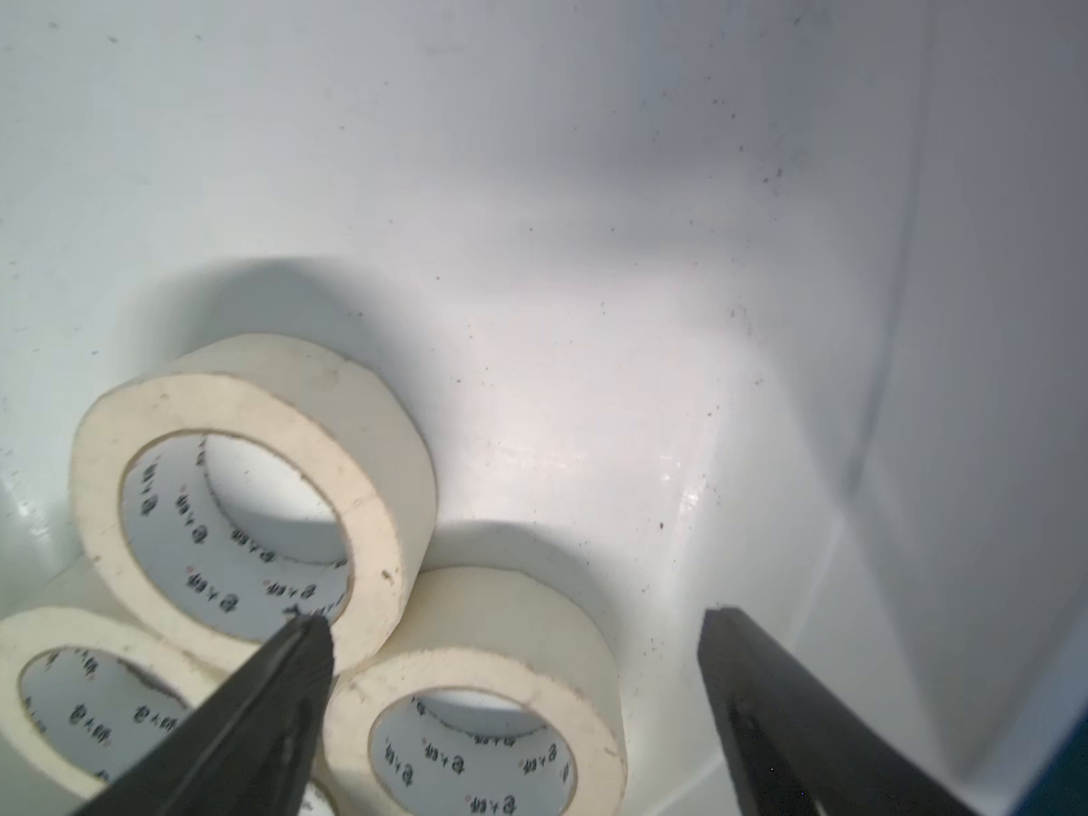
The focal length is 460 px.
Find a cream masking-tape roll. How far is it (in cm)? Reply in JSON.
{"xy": [264, 415], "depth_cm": 13.2}
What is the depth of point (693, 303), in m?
0.143
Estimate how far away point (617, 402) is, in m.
0.156
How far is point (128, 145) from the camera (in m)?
0.143
